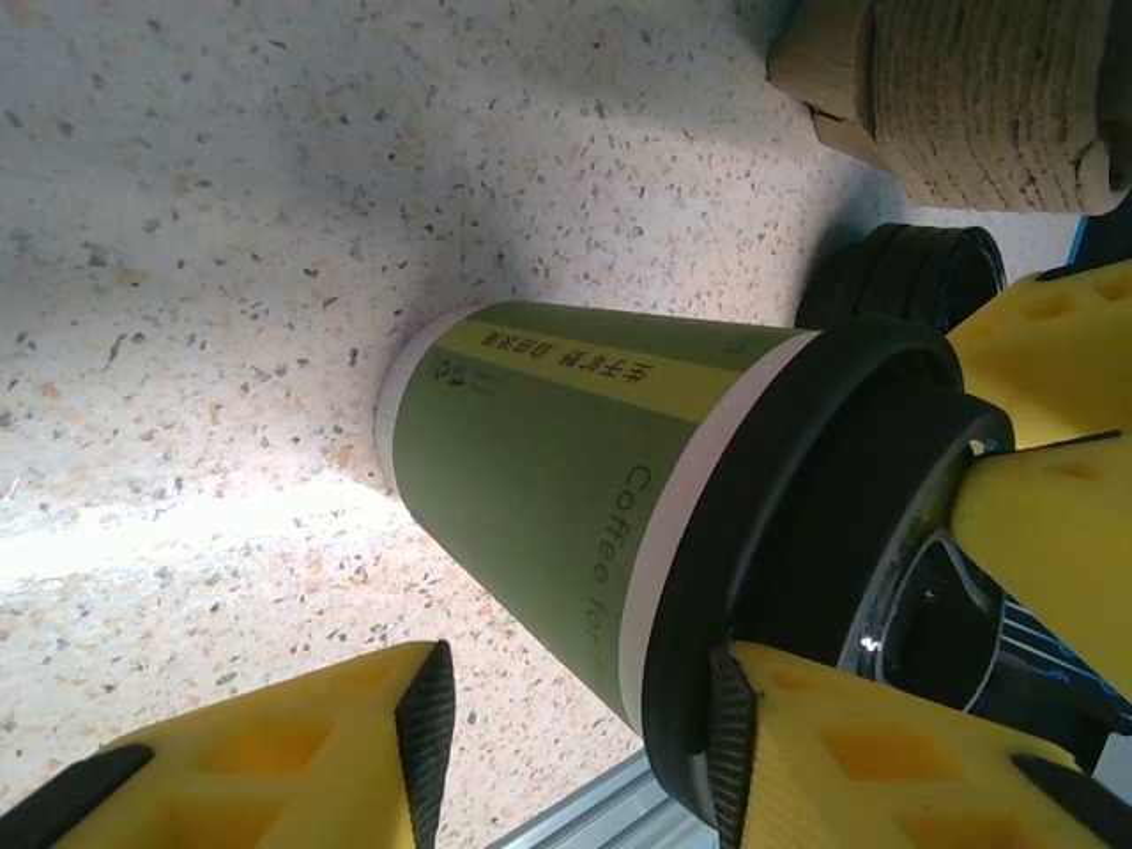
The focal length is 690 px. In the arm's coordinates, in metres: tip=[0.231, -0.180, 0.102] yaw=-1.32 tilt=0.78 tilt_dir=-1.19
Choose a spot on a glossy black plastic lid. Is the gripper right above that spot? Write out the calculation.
Glossy black plastic lid: pixel (779, 513)
Where the gripper would land: (288, 461)
Gap right in the image ≈ 0.026 m
Gap up in the image ≈ 0.020 m (as if seen from straight overhead; perspective puts the point's pixel below the landing spot)
Image right, in the arm's axes = (cos(yaw), sin(yaw)) = (cos(-1.32), sin(-1.32)) = (0.248, -0.969)
Image up, in the arm's axes = (-sin(yaw), cos(yaw)) = (0.969, 0.248)
Move = gap right · image right + gap up · image up = 0.026 · (0.248, -0.969) + 0.020 · (0.969, 0.248) = (0.026, -0.020) m
Target = tip + move = (0.231, -0.180) + (0.026, -0.020) = (0.257, -0.200) m
Length of the move = √(0.026² + (-0.020)²) = 0.033 m
Lined up (within 0.02 m)? 0.033 ≥ 0.02, so no
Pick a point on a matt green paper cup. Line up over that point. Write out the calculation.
Matt green paper cup: pixel (533, 460)
Where the gripper would land: (288, 461)
Gap right in the image ≈ 0.020 m
Gap up in the image ≈ 0.015 m
Image right, in the arm's axes = (cos(yaw), sin(yaw)) = (cos(-1.32), sin(-1.32)) = (0.248, -0.969)
Image up, in the arm's axes = (-sin(yaw), cos(yaw)) = (0.969, 0.248)
Move = gap right · image right + gap up · image up = 0.020 · (0.248, -0.969) + 0.015 · (0.969, 0.248) = (0.019, -0.016) m
Target = tip + move = (0.231, -0.180) + (0.019, -0.016) = (0.250, -0.196) m
Length of the move = √(0.019² + (-0.016)²) = 0.025 m
Lined up already (within 0.02 m)? 0.025 ≥ 0.02, so no
